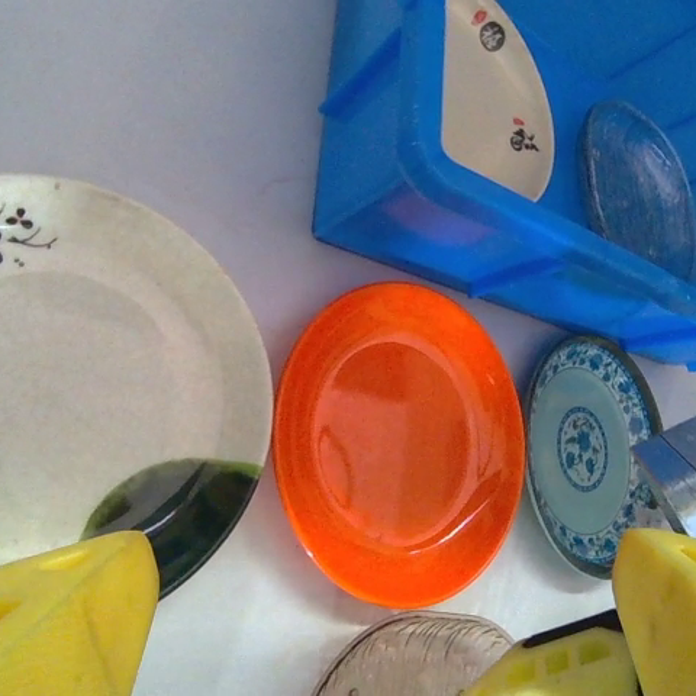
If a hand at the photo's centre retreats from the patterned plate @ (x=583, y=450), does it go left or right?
left
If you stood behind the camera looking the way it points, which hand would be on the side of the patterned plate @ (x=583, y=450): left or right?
right
